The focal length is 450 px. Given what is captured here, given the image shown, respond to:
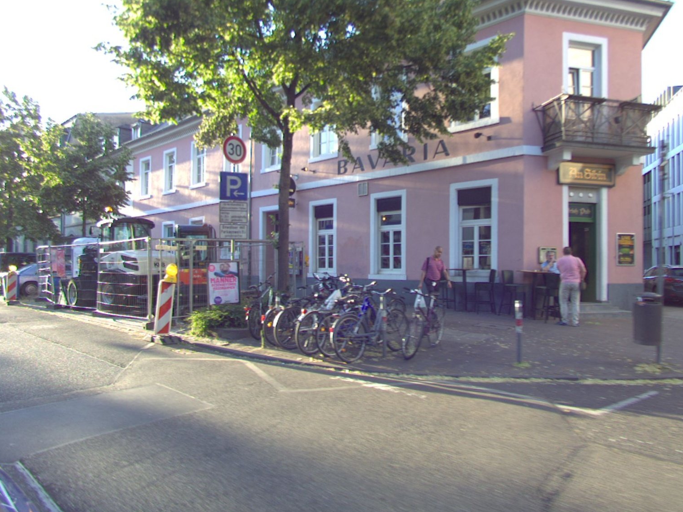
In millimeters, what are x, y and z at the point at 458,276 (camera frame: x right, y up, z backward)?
(3406, -571, -13011)

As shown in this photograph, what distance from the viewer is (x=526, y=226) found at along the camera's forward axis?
1159cm

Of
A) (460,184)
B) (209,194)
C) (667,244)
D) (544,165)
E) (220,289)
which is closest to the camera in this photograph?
(667,244)

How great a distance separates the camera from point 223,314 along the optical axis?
9.12 meters

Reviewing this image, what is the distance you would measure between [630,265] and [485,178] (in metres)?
4.70

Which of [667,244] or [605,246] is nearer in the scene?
[667,244]

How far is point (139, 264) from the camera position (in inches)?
496

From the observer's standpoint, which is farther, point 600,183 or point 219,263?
point 600,183

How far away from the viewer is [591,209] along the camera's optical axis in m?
12.4

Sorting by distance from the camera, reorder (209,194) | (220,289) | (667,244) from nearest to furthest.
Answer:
(667,244) < (220,289) < (209,194)

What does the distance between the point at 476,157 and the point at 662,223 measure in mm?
6393

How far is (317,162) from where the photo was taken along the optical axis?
1688 centimetres

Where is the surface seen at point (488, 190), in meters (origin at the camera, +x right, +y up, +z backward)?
(4.10, 1.78, -12.41)

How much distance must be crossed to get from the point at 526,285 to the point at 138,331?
9.47m

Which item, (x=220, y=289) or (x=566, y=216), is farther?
(x=566, y=216)

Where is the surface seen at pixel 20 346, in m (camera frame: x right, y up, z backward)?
(-5.75, -1.58, -8.24)

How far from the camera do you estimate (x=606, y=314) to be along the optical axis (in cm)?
1161

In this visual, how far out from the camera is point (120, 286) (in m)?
12.4

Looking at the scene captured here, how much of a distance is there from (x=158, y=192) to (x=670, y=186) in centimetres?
2444

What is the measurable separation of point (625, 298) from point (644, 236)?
1.85 m

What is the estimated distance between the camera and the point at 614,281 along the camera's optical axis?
12194 millimetres

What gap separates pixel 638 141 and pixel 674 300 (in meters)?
7.09

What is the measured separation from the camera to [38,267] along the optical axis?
17536 millimetres
